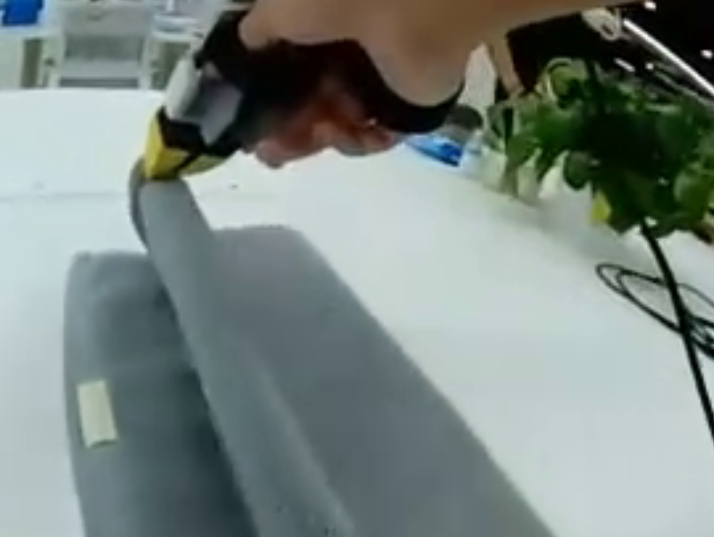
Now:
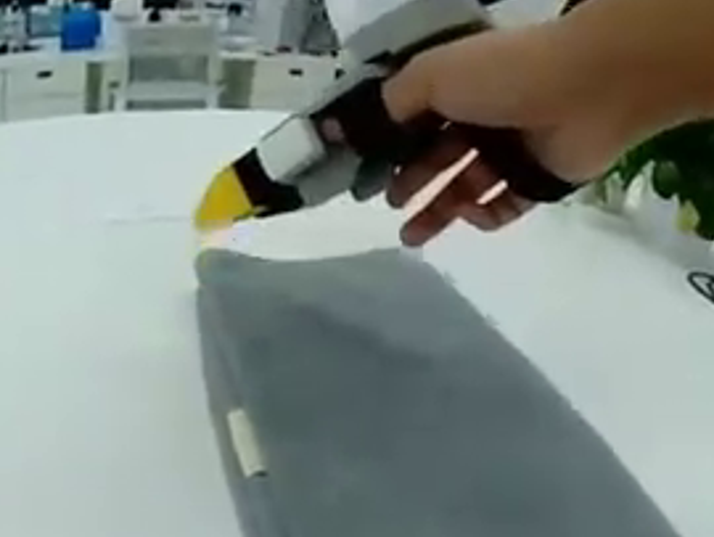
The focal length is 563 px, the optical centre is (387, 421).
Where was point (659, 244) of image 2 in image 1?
[570, 236]
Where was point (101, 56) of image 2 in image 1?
[40, 33]
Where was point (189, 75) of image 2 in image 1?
[125, 55]
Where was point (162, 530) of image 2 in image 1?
[13, 492]
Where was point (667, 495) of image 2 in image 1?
[539, 478]
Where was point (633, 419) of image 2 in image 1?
[511, 401]
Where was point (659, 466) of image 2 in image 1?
[534, 448]
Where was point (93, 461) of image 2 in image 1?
out of view
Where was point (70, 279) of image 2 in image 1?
out of view
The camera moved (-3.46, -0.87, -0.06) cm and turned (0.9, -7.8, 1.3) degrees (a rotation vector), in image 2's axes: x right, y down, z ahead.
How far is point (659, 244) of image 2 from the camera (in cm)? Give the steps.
Match in image 1: (570, 236)
Lens distortion: too large to triangulate
Depth by eye ≈ 78.3 cm
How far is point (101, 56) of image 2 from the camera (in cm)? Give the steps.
Match in image 1: (40, 33)
Lens distortion: too large to triangulate
Depth by eye ≈ 193.1 cm
